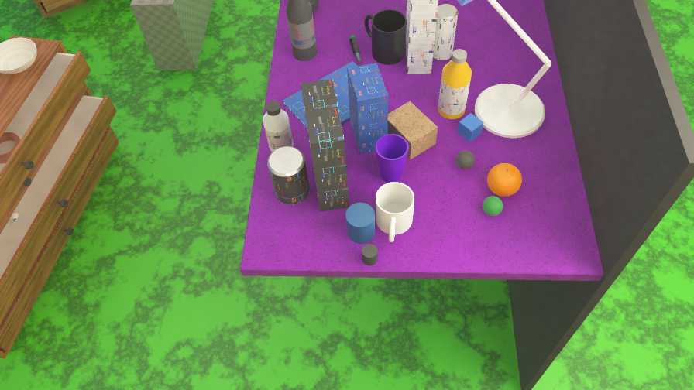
- estimated 3D distance, the box seen at <326, 144> to the cube seen at <470, 127> (meters): 0.39
- depth at the box seen at <326, 144> (meters): 1.05
- the cube seen at <470, 127> depth value (meters): 1.29
- the spot at <378, 15> farther than the mug seen at <394, 203> by (meters): 0.19
- depth to the spot at <461, 367> (meters): 1.83
- the spot at <552, 329> observed depth (meters): 1.46
- the spot at <438, 370> depth estimate (meters): 1.82
- the spot at <262, 296> distance to camera (meters): 1.98
